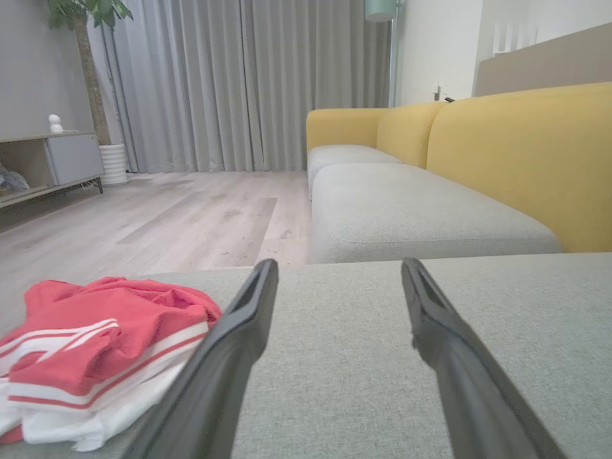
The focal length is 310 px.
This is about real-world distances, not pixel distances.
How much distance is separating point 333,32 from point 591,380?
152.29 inches

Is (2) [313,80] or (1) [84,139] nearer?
(1) [84,139]

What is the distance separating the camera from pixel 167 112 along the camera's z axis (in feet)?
11.770

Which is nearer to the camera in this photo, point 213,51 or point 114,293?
point 114,293

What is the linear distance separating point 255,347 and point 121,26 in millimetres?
4282

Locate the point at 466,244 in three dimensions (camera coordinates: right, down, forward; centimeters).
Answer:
(35.2, 3.2, 64.7)

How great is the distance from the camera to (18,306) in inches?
43.82

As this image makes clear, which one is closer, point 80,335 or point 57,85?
point 80,335

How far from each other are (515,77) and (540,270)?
4.562 feet

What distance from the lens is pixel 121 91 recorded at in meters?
3.526

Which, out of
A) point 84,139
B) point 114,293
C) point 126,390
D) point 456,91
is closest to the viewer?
point 126,390

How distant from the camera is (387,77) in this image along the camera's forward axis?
3.514 meters

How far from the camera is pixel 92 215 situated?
84.85 inches

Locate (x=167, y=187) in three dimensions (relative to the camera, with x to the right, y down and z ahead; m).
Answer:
(-1.245, -0.381, 2.961)

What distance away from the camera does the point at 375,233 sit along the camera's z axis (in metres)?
0.677

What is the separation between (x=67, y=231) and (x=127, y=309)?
1978mm

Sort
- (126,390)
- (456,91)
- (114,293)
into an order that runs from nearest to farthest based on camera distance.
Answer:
(126,390) < (114,293) < (456,91)

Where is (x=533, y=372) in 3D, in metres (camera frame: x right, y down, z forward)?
(0.186, 0.117, 0.228)

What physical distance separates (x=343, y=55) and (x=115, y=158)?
2.519 meters

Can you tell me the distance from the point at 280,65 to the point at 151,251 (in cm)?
273.1

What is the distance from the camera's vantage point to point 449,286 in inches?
14.45

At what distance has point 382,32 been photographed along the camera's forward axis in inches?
133.04

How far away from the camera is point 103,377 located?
223mm
